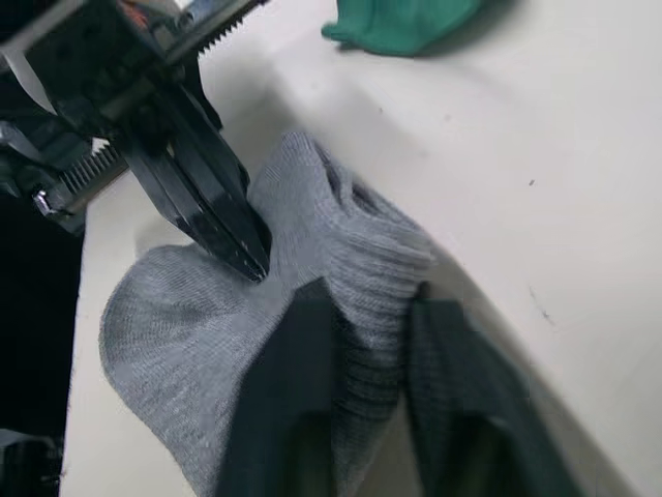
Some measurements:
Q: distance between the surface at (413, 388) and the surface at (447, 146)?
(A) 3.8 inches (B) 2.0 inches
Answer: A
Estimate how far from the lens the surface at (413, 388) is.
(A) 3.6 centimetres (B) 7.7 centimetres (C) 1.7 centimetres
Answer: B
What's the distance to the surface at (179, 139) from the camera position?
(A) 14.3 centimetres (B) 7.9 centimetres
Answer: A
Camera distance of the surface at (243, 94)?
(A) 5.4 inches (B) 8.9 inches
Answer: B
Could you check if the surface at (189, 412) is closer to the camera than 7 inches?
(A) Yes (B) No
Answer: A
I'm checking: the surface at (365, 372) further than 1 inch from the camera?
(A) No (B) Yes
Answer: B
